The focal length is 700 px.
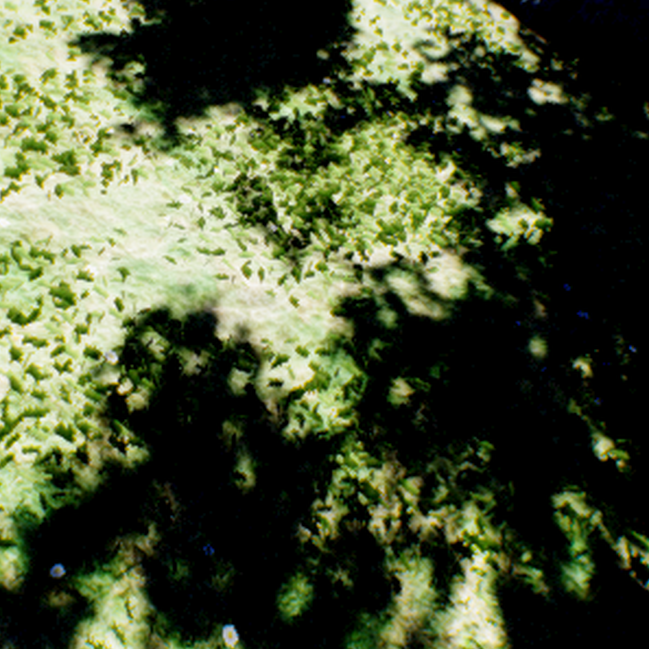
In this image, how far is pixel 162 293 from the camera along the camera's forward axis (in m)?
4.31

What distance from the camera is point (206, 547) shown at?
11.1 feet

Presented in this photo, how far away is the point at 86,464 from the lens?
3307mm

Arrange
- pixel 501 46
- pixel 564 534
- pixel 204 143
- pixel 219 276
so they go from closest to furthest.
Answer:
pixel 564 534
pixel 219 276
pixel 204 143
pixel 501 46

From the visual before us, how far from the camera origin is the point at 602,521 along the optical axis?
14.4 ft

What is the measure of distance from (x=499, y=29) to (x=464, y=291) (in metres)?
5.04

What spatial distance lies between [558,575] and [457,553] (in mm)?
551

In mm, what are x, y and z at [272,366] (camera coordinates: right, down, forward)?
(-334, 228, 4239)

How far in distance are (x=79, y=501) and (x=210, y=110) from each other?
3724 millimetres

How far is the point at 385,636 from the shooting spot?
3.54 m

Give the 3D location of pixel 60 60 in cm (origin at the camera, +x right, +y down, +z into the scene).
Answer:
(-225, -226, 546)

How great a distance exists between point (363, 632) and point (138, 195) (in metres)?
3.02

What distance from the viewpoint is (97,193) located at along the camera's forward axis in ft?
15.1

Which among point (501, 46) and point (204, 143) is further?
point (501, 46)

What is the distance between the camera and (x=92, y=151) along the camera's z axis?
485 centimetres

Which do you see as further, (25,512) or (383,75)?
(383,75)

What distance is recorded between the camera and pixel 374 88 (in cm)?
695

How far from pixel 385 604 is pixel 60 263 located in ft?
8.35

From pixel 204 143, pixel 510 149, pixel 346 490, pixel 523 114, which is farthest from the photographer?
pixel 523 114

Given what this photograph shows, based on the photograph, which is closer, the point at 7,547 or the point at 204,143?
the point at 7,547

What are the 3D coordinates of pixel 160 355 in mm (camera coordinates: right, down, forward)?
(-970, 168, 4043)

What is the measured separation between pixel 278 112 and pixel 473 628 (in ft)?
13.9

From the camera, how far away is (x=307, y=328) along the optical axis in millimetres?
4586
